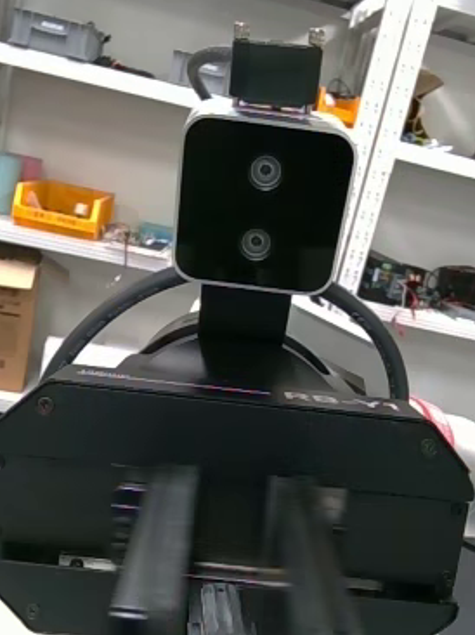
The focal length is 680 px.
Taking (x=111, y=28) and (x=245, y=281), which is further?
(x=111, y=28)

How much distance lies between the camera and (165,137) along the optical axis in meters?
2.931

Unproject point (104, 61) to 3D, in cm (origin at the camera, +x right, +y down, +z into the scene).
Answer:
(-47.1, -90.1, 253.4)

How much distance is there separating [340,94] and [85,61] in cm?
93.9

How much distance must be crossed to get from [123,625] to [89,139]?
9.798 ft

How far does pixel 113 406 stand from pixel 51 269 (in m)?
2.796

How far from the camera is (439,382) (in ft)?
10.402

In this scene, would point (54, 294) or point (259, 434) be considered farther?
point (54, 294)

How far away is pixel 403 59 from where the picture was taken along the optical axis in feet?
8.082

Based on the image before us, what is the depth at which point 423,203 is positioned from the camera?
3048 mm

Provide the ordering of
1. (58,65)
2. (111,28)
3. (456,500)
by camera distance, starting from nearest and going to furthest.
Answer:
1. (456,500)
2. (58,65)
3. (111,28)

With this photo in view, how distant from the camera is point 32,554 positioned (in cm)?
16.2

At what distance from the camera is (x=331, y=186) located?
6.68 inches

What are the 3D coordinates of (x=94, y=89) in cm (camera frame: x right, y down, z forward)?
(-58.0, -91.7, 288.4)

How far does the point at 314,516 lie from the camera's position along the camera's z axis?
150mm

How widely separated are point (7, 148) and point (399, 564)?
3025mm

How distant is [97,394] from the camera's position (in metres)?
0.159

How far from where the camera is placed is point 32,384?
268.5 cm

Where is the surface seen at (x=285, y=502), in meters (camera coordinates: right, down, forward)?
(0.011, 0.043, 0.154)

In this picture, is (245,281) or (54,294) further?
(54,294)

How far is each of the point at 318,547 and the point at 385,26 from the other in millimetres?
2600

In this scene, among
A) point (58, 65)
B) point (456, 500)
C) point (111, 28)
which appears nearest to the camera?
point (456, 500)

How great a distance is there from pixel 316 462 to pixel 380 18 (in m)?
2.657
